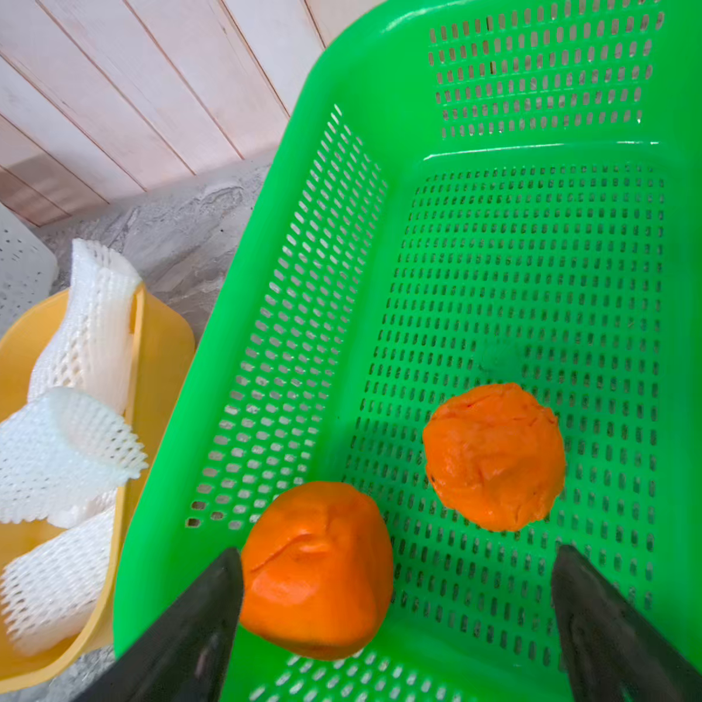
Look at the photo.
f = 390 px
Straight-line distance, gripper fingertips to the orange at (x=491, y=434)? 9.0 cm
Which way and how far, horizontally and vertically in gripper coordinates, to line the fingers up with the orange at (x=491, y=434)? right: 3.9 cm / down: 2.3 cm
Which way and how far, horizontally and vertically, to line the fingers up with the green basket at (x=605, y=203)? right: 12.9 cm / up: 5.2 cm
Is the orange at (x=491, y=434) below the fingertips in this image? no
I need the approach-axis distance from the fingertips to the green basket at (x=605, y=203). 20.1 cm
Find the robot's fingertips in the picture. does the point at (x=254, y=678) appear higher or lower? lower
